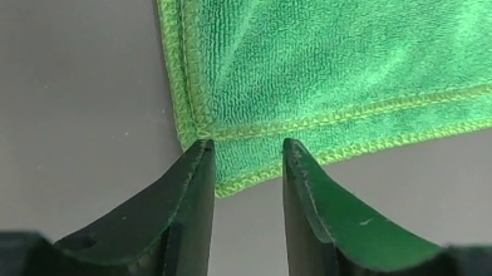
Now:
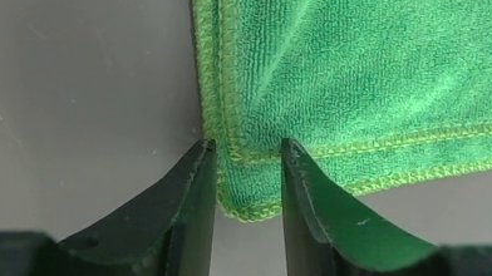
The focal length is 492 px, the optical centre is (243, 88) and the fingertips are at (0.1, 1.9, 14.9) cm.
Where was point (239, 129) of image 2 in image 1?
[205, 107]
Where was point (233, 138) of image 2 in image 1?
[200, 116]
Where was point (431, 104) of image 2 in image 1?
[385, 76]
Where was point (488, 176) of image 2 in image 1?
[444, 142]
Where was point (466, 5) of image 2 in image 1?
out of view
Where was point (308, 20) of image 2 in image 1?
[264, 1]
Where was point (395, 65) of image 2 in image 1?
[350, 41]
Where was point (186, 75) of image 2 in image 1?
[153, 59]
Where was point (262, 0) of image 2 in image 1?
out of view
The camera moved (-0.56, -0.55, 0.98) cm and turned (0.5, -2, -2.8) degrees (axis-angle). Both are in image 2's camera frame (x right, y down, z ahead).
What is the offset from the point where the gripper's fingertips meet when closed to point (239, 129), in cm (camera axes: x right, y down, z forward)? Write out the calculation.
Same point in image 1: (205, 107)
Lens distortion: small
Without the rotation = (205, 107) rotated by (-0.5, 2, 2.8) degrees = (221, 110)
Disparity in y = 110 - 129 = -19 px
Pixels from centre = 110 - 88 = 22 px
Depth = (focal length * move down - pixels from centre * move ahead) / disparity = (492 * (-0.55) - 22 * 0.98) / (-19) = (-270.6 - 21.56) / (-19) = -292.16 / (-19) = 15.4 cm
Right of the camera = (x - centre x) * depth / focal length = (239 - 243) * 15.4 / 492 = -0.1 cm
Down from the camera = (y - centre y) * depth / focal length = (129 - 88) * 15.4 / 492 = 1.3 cm
Offset = (right, down, depth) - fingertips = (-0.1, 1.3, 15.4) - (0.1, 1.9, 14.9) = (-0.2, -0.6, 0.5) cm
Between the fingers? maybe
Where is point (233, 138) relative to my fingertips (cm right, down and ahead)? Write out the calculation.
Same point in image 1: (200, 116)
Lens distortion: small
Without the rotation = (200, 116) rotated by (-0.5, 2, 2.8) degrees = (216, 119)
Disparity in y = 119 - 138 = -19 px
Pixels from centre = 119 - 88 = 31 px
Depth = (focal length * move down - pixels from centre * move ahead) / disparity = (492 * (-0.55) - 31 * 0.98) / (-19) = (-270.6 - 30.38) / (-19) = -300.98 / (-19) = 15.8 cm
Right of the camera = (x - centre x) * depth / focal length = (233 - 243) * 15.8 / 492 = -0.3 cm
Down from the camera = (y - centre y) * depth / focal length = (138 - 88) * 15.8 / 492 = 1.6 cm
Offset = (right, down, depth) - fingertips = (-0.3, 1.6, 15.8) - (0.1, 1.9, 14.9) = (-0.4, -0.3, 0.9) cm
Between the fingers? maybe
